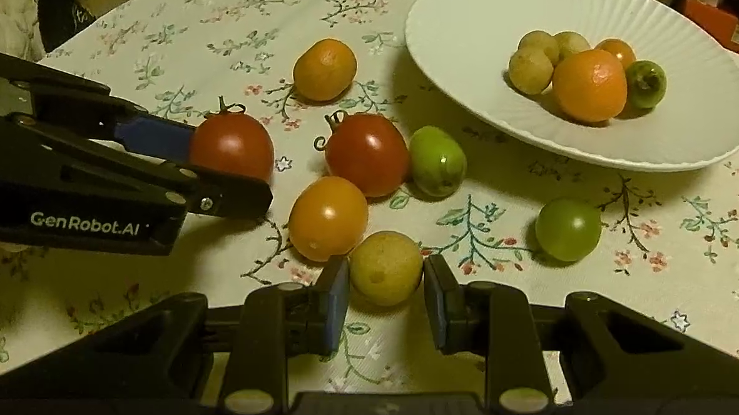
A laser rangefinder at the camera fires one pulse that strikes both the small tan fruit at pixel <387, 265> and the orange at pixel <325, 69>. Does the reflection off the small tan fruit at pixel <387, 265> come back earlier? yes
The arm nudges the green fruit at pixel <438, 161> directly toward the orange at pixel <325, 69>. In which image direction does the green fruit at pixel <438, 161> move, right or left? left
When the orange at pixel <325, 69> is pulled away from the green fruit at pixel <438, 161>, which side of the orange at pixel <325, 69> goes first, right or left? left
